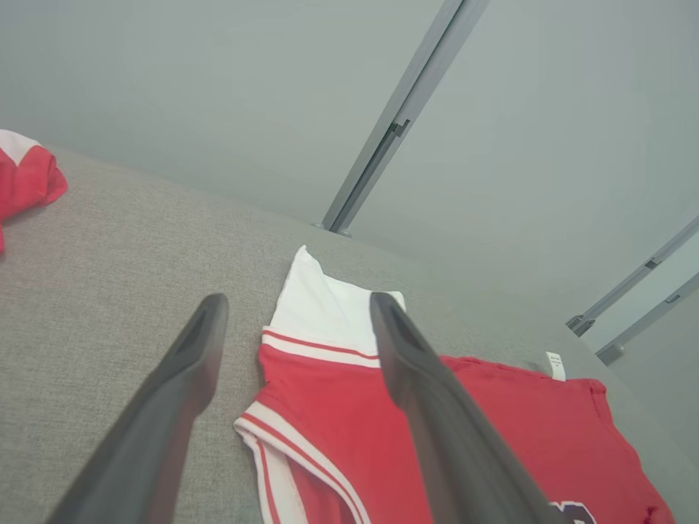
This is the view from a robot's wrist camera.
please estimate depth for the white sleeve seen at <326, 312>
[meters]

0.298 meters

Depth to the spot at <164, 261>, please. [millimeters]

260 millimeters

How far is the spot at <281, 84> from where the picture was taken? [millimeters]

592 millimeters

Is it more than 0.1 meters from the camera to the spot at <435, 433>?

no

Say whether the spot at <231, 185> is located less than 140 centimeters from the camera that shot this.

yes

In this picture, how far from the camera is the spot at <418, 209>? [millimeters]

838 millimeters

